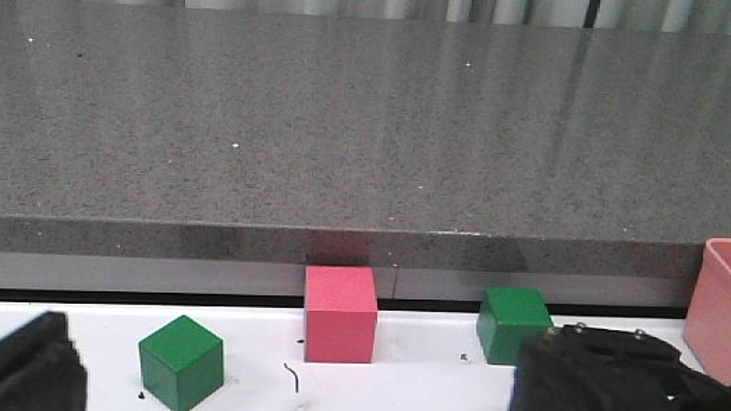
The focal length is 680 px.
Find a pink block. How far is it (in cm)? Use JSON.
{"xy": [340, 293], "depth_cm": 58.0}
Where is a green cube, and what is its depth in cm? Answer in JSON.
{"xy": [181, 357], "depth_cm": 52.5}
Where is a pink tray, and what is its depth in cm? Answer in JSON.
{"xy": [720, 322], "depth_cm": 57.5}
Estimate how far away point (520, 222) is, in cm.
62.3
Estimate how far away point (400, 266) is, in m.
0.63
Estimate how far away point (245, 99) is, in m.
0.82
